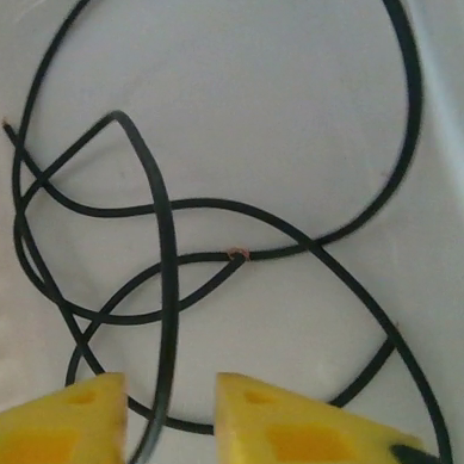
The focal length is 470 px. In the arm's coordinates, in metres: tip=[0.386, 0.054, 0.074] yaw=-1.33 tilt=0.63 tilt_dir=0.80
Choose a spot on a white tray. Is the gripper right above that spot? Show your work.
White tray: at (246, 48)
Going straight down, the gripper lands at: (238, 343)
Gap right in the picture ~ 0.005 m
Gap up in the picture ~ 0.096 m
Picture right, in the arm's axes = (cos(yaw), sin(yaw)) = (cos(-1.33), sin(-1.33)) = (0.238, -0.971)
Picture up, in the arm's axes = (-sin(yaw), cos(yaw)) = (0.971, 0.238)
Move = gap right * picture right + gap up * picture up = 0.005 * (0.238, -0.971) + 0.096 * (0.971, 0.238) = (0.094, 0.018) m
New position = tip + move = (0.386, 0.054) + (0.094, 0.018) = (0.480, 0.072) m
Distance to move = sqrt(0.094**2 + 0.018**2) = 0.096 m
Lined up (within 0.02 m)? 0.096 >= 0.02, so no
